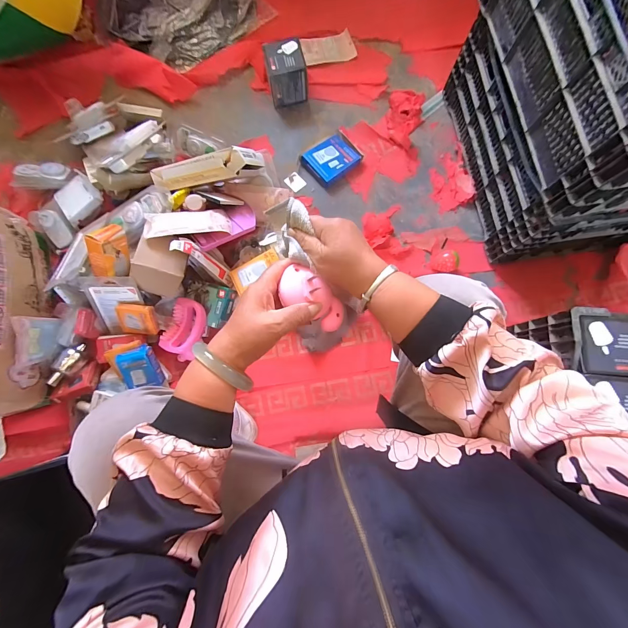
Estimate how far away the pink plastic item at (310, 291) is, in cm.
33.9
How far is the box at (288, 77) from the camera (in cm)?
91.1
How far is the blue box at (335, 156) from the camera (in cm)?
89.2
